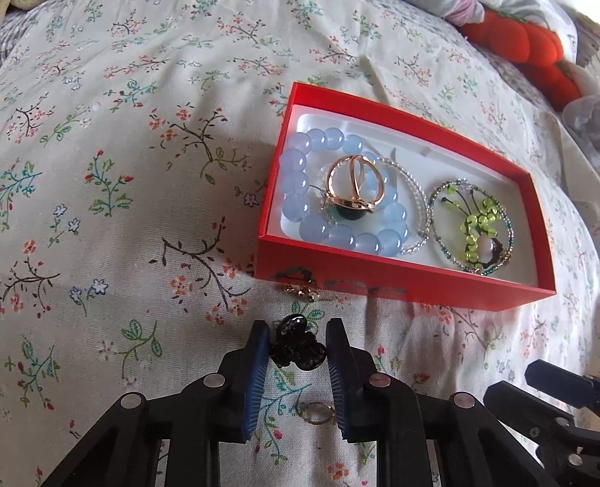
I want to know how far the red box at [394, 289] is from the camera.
0.132 meters.

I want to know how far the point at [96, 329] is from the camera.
0.105 meters.

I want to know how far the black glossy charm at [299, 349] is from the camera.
0.116 meters.

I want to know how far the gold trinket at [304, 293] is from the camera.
0.145 meters.

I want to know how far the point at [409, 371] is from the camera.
0.142 meters.

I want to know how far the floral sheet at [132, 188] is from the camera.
0.135 meters.

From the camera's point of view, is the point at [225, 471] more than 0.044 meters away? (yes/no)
Yes.

